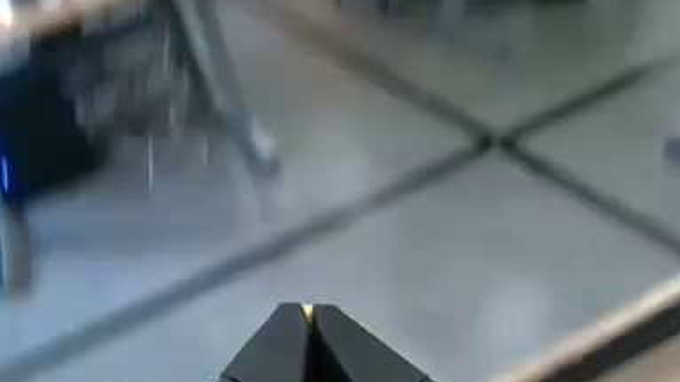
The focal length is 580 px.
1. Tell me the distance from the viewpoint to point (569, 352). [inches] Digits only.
19.7
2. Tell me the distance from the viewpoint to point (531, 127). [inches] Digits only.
95.7
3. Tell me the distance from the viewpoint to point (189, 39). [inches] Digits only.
103.4
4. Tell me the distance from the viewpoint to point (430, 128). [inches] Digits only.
100.7
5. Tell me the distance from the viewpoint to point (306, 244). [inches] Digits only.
81.8
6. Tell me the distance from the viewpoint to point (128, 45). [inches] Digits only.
103.0
